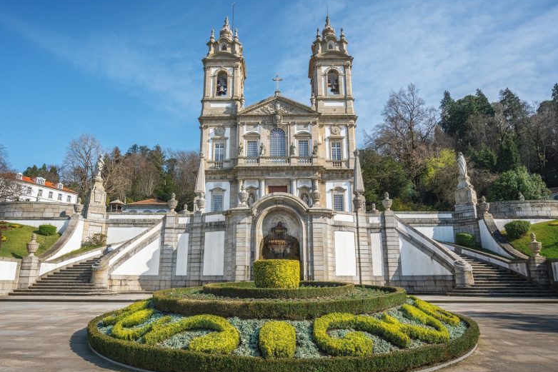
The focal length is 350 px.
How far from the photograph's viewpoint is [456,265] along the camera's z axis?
19214 millimetres

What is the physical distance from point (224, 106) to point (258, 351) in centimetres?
3546

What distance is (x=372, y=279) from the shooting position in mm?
20655

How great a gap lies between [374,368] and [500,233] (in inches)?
910

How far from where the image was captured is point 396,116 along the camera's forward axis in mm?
47612

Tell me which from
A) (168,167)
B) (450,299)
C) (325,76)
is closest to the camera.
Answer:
(450,299)

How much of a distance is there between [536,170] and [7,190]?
76208mm

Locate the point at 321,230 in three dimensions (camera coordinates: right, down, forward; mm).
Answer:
(2299, 2424, 19223)

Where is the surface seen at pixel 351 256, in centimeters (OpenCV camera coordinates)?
(422, 415, 2060)

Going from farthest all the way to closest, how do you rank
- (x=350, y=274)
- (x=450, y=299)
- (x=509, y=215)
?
(x=509, y=215)
(x=350, y=274)
(x=450, y=299)

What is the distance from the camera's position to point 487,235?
78.9 ft

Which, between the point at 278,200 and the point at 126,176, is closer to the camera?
the point at 278,200

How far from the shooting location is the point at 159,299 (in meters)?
8.36

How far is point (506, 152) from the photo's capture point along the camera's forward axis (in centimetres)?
4320

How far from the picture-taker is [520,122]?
5676 cm

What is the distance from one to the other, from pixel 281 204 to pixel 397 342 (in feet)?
44.6

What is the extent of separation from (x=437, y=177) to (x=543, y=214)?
14090mm

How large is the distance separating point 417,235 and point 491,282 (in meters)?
4.36

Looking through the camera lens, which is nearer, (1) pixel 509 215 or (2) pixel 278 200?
(2) pixel 278 200

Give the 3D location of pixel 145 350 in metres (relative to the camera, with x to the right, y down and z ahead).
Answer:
(-2.31, 2.84, 6.00)

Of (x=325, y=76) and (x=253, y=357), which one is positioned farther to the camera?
(x=325, y=76)

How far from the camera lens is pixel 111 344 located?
6.58 meters

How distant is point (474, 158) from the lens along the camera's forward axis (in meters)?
47.4
